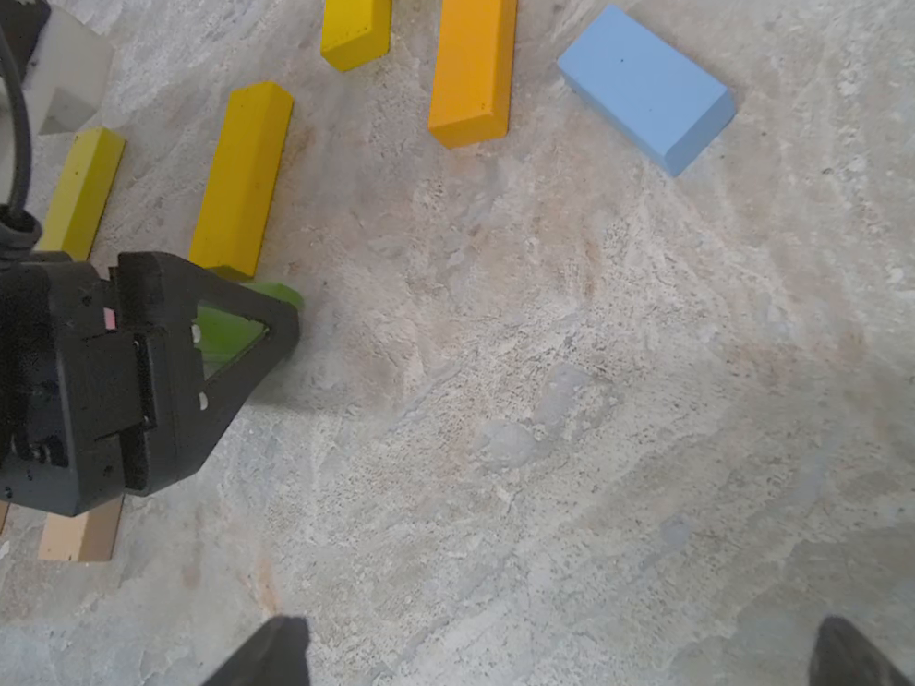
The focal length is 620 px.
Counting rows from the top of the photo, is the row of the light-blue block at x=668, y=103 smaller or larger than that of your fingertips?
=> smaller
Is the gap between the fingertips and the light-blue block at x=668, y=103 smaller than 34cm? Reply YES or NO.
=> YES
